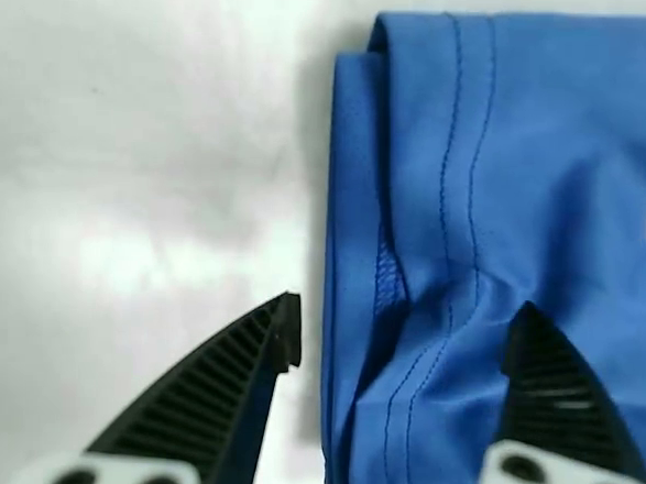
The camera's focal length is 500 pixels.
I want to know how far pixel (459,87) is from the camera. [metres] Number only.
0.113
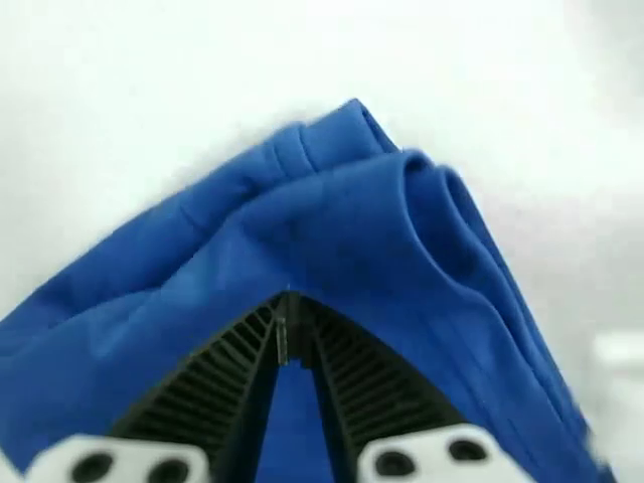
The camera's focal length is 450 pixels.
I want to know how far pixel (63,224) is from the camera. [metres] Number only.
0.160
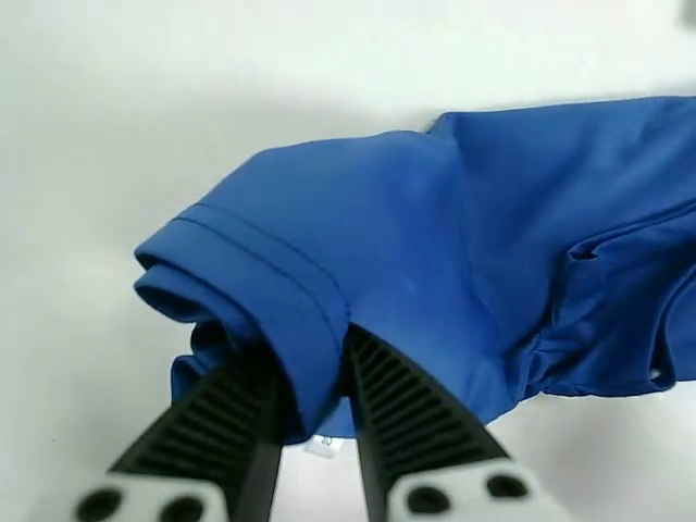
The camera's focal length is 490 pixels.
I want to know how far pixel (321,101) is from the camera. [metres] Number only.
0.230
